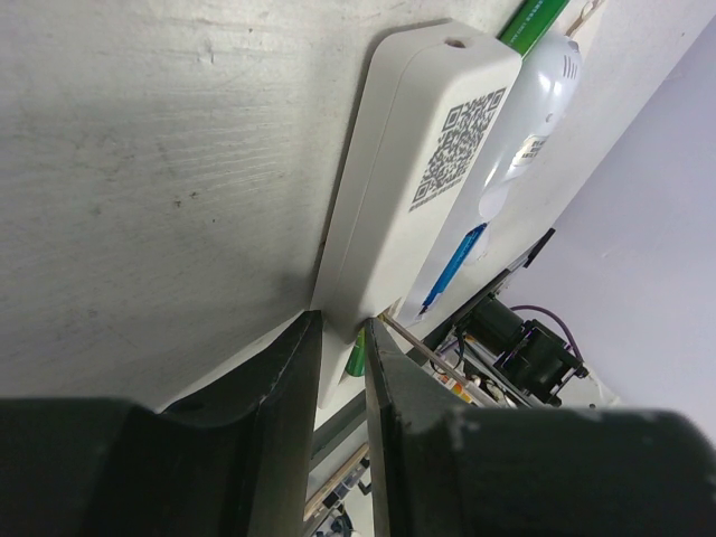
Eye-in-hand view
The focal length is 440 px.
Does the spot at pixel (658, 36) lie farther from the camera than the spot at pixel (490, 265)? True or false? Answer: False
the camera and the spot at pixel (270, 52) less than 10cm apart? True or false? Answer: True
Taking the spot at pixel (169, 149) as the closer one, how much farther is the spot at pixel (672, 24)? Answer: 29.0cm
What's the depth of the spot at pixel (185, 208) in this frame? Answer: 8.1cm
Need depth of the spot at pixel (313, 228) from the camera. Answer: 12.3cm
